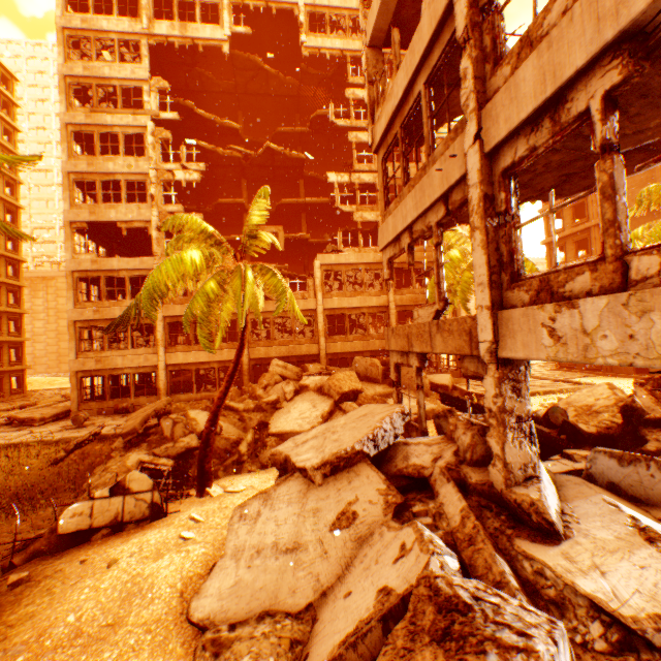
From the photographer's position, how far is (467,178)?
523cm

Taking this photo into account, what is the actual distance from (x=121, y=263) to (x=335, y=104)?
22.1m

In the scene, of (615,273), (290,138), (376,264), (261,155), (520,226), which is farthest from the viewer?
(290,138)

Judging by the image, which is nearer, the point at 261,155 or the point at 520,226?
the point at 520,226

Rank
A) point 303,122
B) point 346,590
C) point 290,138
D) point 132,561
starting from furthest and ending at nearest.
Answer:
point 303,122 > point 290,138 > point 132,561 > point 346,590

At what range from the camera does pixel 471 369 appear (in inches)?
225

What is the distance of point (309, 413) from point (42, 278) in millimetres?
69503

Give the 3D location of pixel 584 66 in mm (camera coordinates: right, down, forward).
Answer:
(2550, -2654, 3324)

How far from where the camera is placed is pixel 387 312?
75.3 ft

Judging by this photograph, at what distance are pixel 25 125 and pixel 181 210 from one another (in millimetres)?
79696

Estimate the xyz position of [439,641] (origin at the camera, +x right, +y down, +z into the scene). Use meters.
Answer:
(0.81, 2.32, 2.47)

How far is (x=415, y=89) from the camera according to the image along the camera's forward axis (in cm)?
727

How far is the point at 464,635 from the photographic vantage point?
2.43 meters

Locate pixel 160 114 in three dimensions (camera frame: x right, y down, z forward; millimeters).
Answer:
(-10844, -13810, 21094)

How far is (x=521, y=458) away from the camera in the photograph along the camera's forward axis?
15.8 ft

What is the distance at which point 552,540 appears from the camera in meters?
4.15

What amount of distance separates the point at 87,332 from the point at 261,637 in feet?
236

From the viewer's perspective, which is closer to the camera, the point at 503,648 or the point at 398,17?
the point at 503,648

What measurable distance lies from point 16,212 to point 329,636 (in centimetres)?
5139

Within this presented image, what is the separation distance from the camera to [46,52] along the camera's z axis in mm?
70000

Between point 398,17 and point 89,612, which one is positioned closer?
point 89,612

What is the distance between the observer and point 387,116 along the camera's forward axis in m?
8.67

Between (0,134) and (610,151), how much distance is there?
2116 inches
